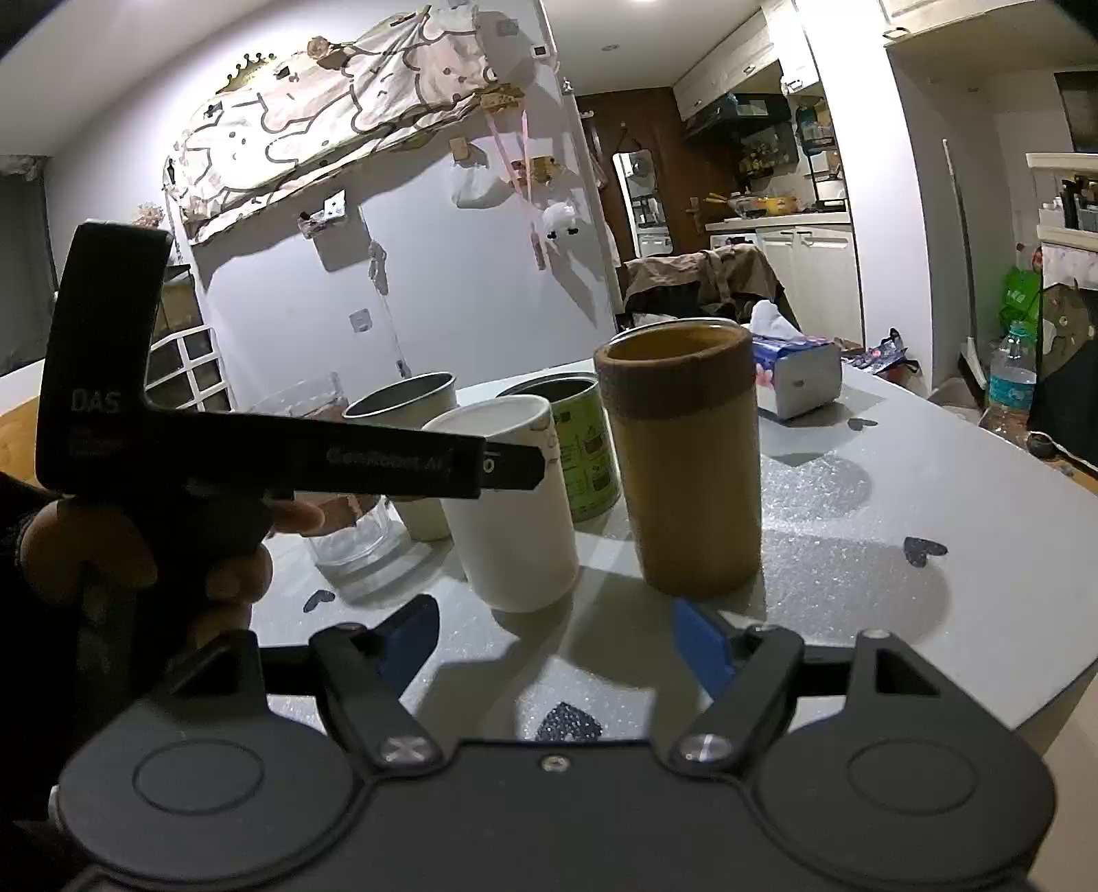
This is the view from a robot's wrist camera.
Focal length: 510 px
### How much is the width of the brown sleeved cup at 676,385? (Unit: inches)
2.5

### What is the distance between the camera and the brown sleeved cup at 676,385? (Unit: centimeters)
19.3

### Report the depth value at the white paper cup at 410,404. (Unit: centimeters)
30.1

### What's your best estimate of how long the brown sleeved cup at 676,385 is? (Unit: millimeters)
136

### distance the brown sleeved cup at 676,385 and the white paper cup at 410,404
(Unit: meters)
0.175

